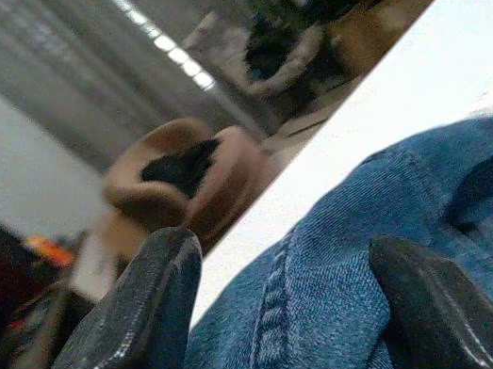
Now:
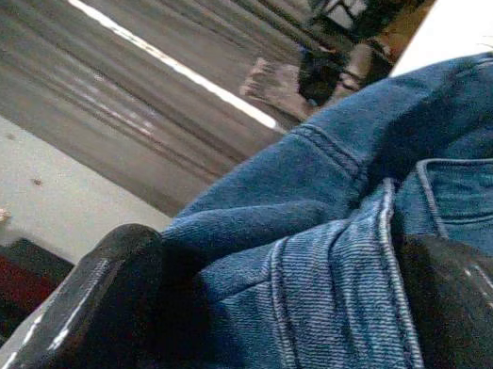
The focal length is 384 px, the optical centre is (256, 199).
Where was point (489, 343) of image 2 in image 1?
on the gripper
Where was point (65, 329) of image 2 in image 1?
on the gripper
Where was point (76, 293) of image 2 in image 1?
on the gripper
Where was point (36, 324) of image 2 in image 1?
on the gripper
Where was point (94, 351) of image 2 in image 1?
on the gripper
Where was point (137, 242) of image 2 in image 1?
on the gripper
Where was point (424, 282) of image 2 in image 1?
on the gripper
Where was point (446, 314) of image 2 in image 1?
on the gripper
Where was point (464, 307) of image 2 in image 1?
on the gripper
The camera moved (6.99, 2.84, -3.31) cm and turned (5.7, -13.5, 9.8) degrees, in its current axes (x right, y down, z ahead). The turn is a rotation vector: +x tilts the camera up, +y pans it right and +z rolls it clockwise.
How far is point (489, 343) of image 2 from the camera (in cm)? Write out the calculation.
Same point in image 1: it moves with the camera, so can't triangulate
Estimated depth ≈ 6.5 cm
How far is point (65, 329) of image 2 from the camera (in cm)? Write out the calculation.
Same point in image 1: it moves with the camera, so can't triangulate
Estimated depth ≈ 6.0 cm
